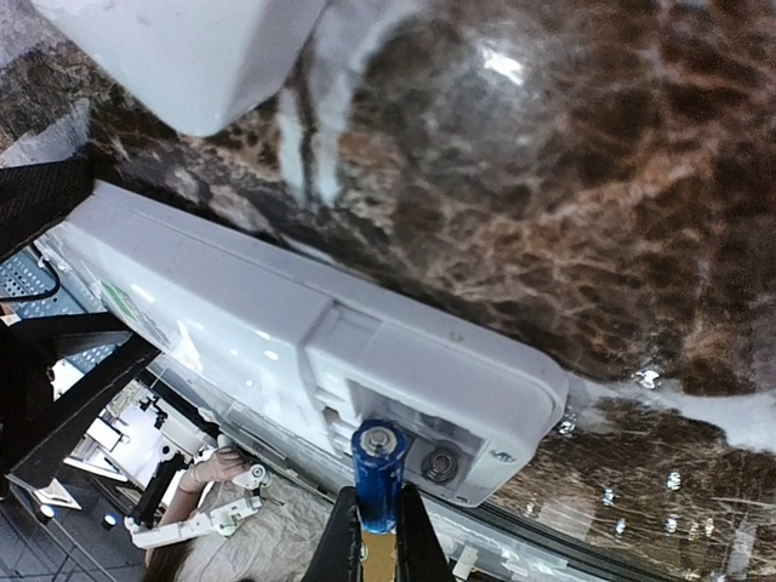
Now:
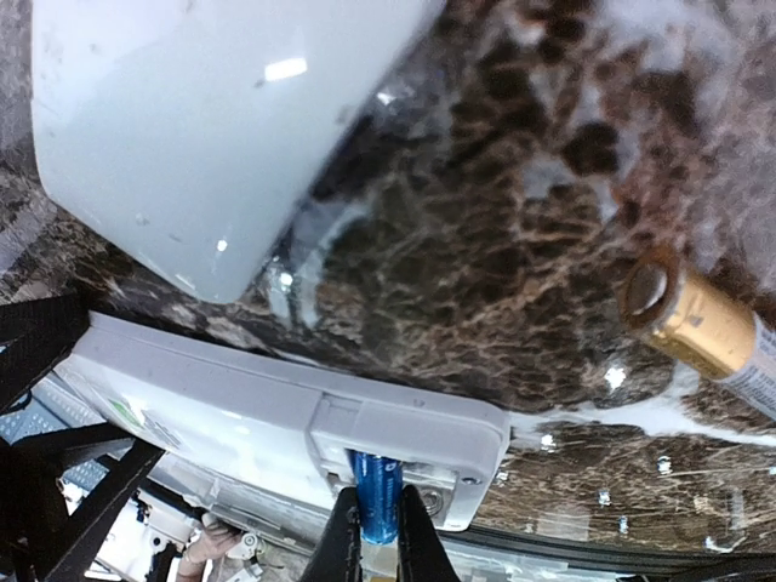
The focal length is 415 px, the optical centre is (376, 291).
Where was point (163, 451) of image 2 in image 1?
[158, 351]
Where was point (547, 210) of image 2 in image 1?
[706, 29]
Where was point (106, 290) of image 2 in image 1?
[112, 153]
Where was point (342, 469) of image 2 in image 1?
[342, 406]
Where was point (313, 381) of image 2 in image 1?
[323, 282]
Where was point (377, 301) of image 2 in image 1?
[421, 165]
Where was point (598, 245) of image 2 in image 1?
[770, 114]
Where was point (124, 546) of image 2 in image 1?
[138, 449]
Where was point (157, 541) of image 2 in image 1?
[166, 449]
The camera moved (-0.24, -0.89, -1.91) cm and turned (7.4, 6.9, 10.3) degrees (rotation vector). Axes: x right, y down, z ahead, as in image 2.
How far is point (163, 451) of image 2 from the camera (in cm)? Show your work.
Match in image 1: (158, 351)
Lens distortion: too large to triangulate
Depth by eye ≈ 12.6 cm
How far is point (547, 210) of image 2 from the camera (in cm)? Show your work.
Match in image 1: (706, 29)
Lens distortion: too large to triangulate
Depth by eye ≈ 4.1 cm
